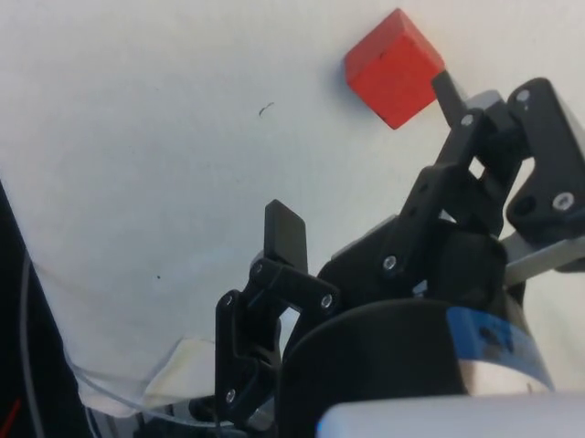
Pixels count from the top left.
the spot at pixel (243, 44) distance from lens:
0.404 m.
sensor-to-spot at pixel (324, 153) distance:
0.454 m.
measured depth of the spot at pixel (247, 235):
0.512 m.
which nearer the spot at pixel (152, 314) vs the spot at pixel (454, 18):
The spot at pixel (454, 18).
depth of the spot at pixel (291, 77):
0.416 m.
